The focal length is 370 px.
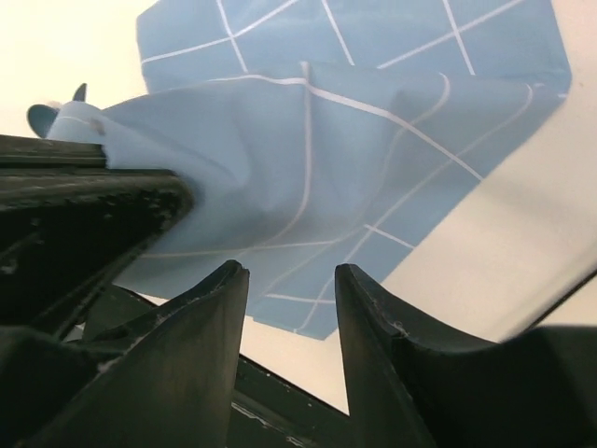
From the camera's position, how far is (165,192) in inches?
3.77

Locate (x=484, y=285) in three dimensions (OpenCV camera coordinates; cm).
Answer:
(17.1, 5.8, 32.9)

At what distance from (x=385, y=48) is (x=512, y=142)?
0.129 m

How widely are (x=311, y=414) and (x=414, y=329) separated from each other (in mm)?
392

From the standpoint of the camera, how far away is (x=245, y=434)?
0.447 metres

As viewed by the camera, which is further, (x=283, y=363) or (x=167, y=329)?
(x=283, y=363)

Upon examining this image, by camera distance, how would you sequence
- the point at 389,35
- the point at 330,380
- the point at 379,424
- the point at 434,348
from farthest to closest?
the point at 330,380 → the point at 389,35 → the point at 379,424 → the point at 434,348

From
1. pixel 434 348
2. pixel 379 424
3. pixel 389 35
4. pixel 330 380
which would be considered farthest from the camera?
pixel 330 380

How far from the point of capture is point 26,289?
8.3 cm

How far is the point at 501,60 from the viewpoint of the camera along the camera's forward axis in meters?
0.283

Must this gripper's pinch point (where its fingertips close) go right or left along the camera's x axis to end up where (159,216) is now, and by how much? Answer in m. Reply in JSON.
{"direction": "left", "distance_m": 0.035}

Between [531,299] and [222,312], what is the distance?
0.318 metres

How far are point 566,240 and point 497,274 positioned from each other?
0.060m

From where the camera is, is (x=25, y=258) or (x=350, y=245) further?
(x=350, y=245)

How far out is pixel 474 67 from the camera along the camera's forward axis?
28.9cm

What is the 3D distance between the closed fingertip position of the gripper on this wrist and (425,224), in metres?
0.215

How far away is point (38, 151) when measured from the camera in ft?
0.271

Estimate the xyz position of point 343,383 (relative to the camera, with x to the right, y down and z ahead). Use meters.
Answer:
(0.051, 0.175, 0.394)

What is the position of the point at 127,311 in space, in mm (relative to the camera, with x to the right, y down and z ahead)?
(-206, 110, 444)

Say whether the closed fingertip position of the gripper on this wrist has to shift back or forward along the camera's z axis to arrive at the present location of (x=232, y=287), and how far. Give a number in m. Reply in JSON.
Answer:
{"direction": "back", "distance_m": 0.027}

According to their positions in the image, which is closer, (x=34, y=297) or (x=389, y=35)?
(x=34, y=297)

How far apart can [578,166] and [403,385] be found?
31.2cm

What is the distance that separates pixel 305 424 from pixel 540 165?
360 mm

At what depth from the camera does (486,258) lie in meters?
0.323

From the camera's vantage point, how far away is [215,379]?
0.317 feet

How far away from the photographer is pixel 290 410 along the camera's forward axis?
16.60 inches

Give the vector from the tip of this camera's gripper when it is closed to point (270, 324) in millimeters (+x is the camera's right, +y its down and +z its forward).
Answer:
(-26, 93, 247)
